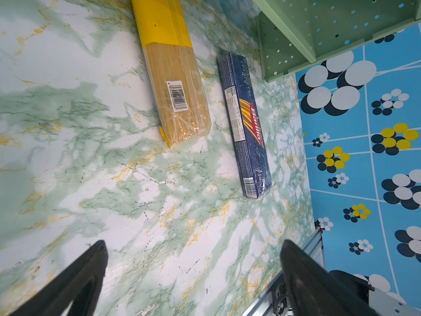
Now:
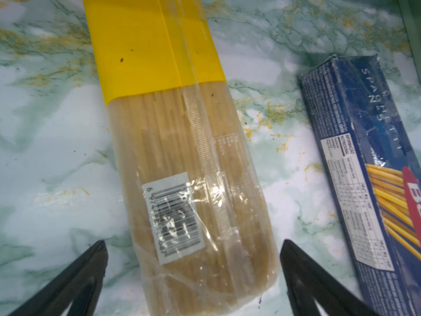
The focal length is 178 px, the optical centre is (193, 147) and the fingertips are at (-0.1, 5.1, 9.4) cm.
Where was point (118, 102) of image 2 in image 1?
[153, 44]
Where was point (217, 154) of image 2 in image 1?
[191, 77]
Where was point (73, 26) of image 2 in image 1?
out of view
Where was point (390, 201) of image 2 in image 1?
[245, 113]
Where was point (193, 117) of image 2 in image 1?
[182, 59]
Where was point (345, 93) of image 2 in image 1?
[234, 68]
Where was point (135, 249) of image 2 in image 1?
[161, 108]
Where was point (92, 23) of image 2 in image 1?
[139, 2]
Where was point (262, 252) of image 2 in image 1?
[206, 116]
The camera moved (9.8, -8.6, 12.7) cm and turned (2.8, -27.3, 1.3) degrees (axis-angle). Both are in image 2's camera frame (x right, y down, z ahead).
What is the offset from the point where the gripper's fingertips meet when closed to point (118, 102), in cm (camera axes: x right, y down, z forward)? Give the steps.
Same point in image 1: (153, 44)
Lens distortion: small
With the camera's turn undone = (153, 44) rotated by (-2.8, 27.3, -1.3) degrees = (237, 55)
Shift in x = 237 - 118 = 119 px
Pixels from centre = 237 - 193 = 44 px
Depth = (focal length * move right - pixels from centre * move ahead) / shift = (178 * 9.8 - 44 * 12.7) / 119 = (1744.4 - 558.8) / 119 = 1185.6 / 119 = 10.0 cm
Right of the camera ~ -4.2 cm
Down from the camera ~ -2.3 cm
From the fingertips = (right, down, depth) - fingertips = (-4.2, -2.3, 10.0) - (-0.1, 5.1, 9.4) = (-4.1, -7.4, 0.6) cm
Between the fingers? no
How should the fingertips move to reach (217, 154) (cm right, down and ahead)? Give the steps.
Same point in image 1: (191, 77)
Lens distortion: small, but non-square pixels can throw off triangulation
Depth ~ 10.3 cm
Right of the camera = (x - centre x) * depth / focal length = (217 - 193) * 10.3 / 178 = 1.4 cm
Down from the camera = (y - centre y) * depth / focal length = (154 - 147) * 10.3 / 178 = 0.4 cm
From the fingertips = (right, down, depth) - fingertips = (1.4, 0.4, 10.3) - (-0.1, 5.1, 9.4) = (1.5, -4.7, 0.9) cm
Between the fingers? no
